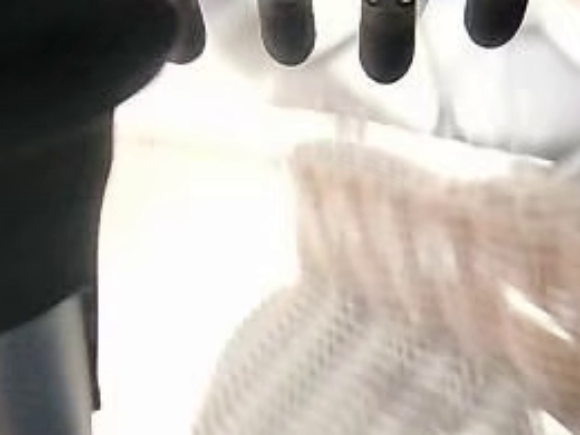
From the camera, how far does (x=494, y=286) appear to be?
23.2 cm

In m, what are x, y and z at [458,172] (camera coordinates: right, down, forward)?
(0.055, -0.014, 0.228)

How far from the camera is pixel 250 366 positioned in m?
0.270

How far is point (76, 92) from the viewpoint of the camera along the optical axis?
0.059 meters

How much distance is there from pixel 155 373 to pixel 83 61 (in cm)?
24.1

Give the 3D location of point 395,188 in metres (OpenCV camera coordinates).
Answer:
(0.038, -0.010, 0.252)

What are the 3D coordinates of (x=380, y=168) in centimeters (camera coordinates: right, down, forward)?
(3.3, -1.8, 25.3)

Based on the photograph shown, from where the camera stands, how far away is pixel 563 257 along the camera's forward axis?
0.686 feet

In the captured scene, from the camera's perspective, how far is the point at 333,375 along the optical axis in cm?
25.5

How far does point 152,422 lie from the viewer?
0.266 m

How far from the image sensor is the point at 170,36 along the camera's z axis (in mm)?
66

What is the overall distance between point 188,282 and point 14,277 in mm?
249

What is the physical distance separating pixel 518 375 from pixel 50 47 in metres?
0.215

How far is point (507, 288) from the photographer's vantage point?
22.8 cm

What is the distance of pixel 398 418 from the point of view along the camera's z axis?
236 millimetres
